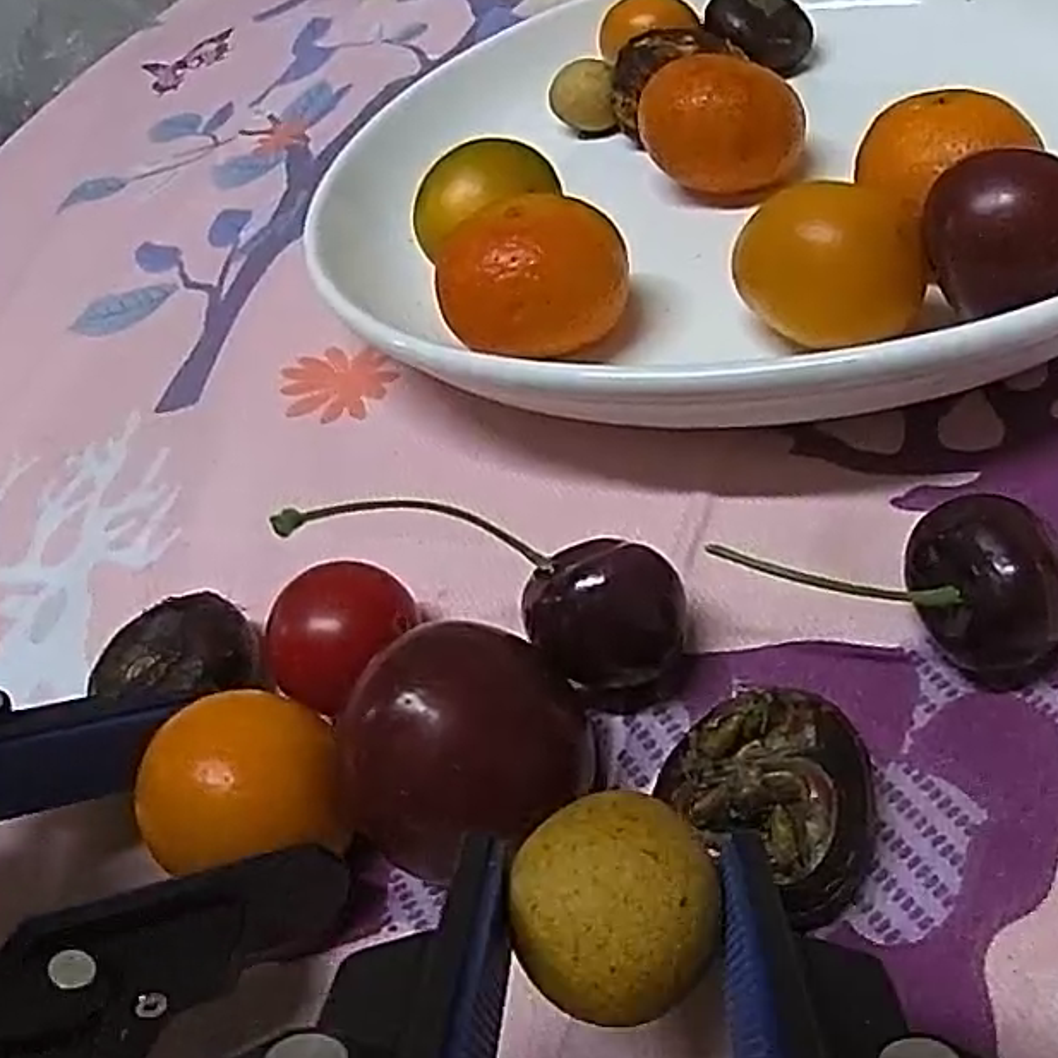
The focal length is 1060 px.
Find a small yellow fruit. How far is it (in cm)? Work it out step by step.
Position in the image: (611, 906)
Edges: (613, 789), (613, 1027)
Size in the image = 1027 - 789 = 238 px
Actual size ≈ 2.7 cm
Depth = focal length · actual size / size in the image = 1060 · 2.7 / 238 = 12.0 cm
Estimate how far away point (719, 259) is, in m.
0.255
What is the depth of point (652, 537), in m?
0.206
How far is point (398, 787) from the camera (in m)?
0.153
